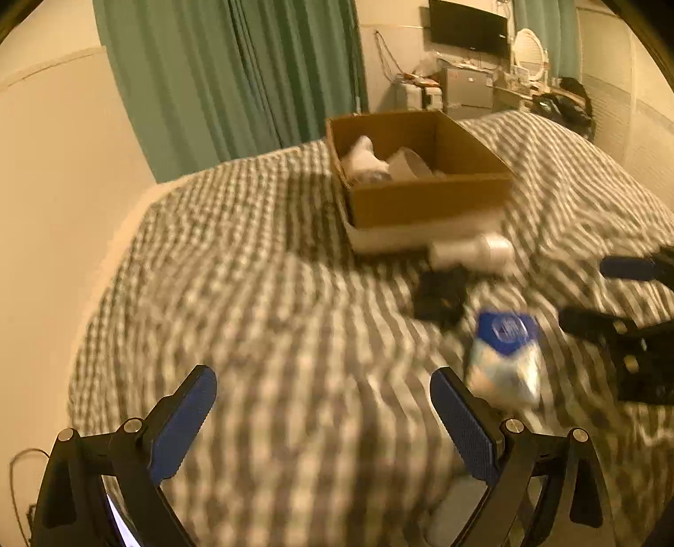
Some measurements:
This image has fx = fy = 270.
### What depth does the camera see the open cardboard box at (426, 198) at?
24.4 cm

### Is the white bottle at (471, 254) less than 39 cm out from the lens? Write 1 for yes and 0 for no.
1

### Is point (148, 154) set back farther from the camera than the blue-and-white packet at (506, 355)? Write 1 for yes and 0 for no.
1

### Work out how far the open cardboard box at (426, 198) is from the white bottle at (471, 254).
7.8 cm

